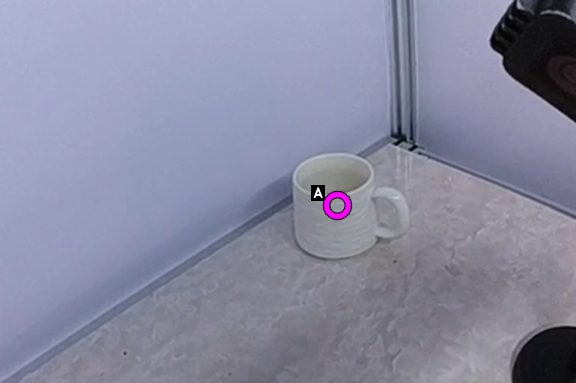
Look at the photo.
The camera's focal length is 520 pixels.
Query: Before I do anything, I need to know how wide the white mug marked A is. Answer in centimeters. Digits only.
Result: 12.4
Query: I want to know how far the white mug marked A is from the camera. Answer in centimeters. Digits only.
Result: 54.4
